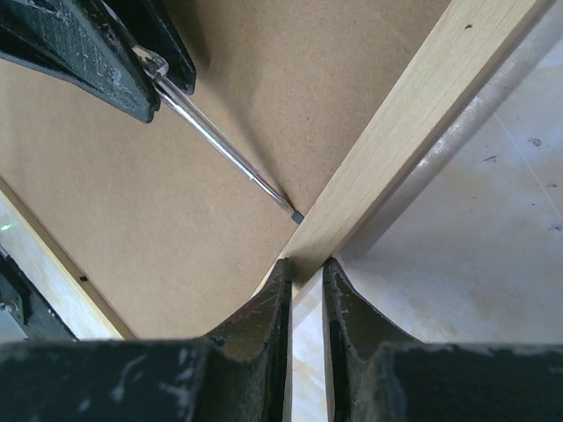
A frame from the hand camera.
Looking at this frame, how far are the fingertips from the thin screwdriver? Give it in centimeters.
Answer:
My estimate: 9.1 centimeters.
